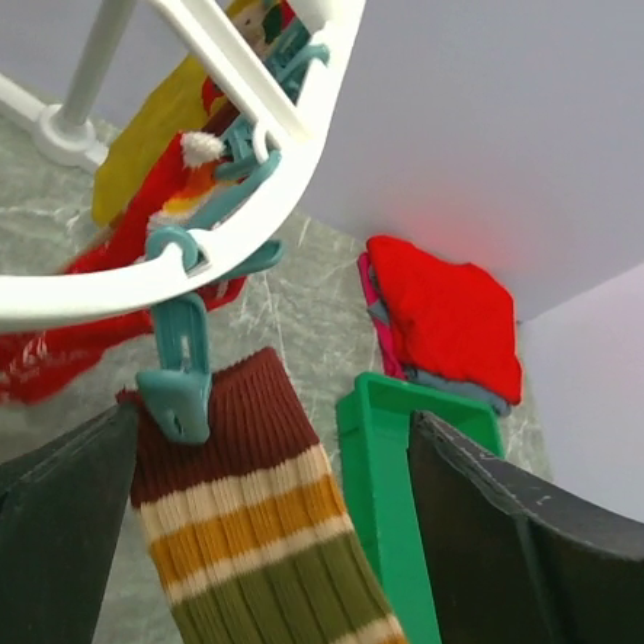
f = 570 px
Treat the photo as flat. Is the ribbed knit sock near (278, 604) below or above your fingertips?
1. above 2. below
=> 2. below
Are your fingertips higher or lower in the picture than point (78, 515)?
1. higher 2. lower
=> 1. higher
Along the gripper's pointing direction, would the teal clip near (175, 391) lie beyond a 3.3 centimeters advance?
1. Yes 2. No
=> 2. No
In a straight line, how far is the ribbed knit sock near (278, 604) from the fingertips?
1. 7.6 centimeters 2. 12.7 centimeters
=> 1. 7.6 centimeters
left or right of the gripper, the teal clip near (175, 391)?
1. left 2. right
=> 1. left
